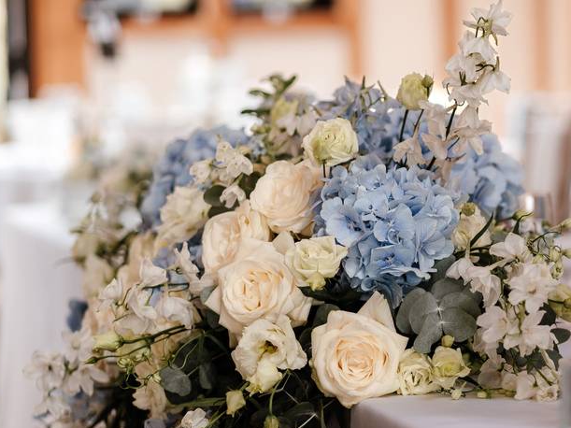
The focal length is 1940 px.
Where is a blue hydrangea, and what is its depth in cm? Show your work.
Position in the image: (388, 224)
Edges: (335, 168), (431, 271)
Apparent span = sqrt((431 - 335)^2 + (271 - 168)^2) = 141 px
Real span ≈ 13.5 cm
Depth = focal length * real span / apparent span = 1940 * 13.5 / 141 = 185.7 cm
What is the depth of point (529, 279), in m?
1.775
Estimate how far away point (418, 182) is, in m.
1.877
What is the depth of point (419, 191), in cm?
187.3
